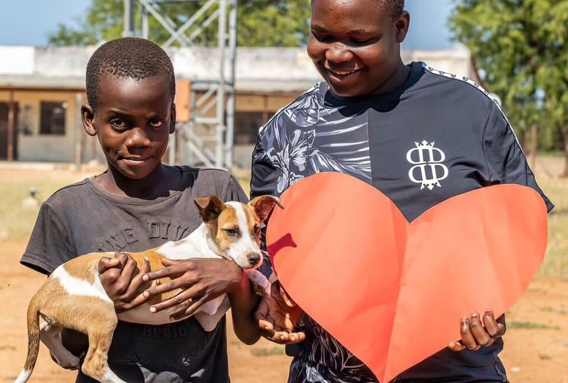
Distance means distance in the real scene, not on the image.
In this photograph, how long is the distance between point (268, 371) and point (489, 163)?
447 cm

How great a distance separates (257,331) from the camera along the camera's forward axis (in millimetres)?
2672

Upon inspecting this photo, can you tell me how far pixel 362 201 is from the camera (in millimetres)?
2557

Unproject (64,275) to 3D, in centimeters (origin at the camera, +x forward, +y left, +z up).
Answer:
(250, 67, -26)

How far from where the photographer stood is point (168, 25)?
19563 mm

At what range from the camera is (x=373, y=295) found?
2.50 metres

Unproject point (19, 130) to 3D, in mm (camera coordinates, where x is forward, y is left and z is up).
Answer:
(32897, 10555, 2418)

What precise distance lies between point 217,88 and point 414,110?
1861 centimetres

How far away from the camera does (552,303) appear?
9685 mm

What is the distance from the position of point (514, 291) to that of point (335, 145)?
2.37 feet

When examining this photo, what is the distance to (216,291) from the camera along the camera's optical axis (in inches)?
98.6

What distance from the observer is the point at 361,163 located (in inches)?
103

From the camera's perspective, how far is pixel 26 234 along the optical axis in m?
14.0

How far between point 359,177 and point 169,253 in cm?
65

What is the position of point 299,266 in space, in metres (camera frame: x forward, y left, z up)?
(2.61, -0.05, -0.24)

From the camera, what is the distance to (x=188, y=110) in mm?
18555

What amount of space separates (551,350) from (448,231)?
222 inches

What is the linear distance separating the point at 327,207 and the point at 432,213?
1.08 feet
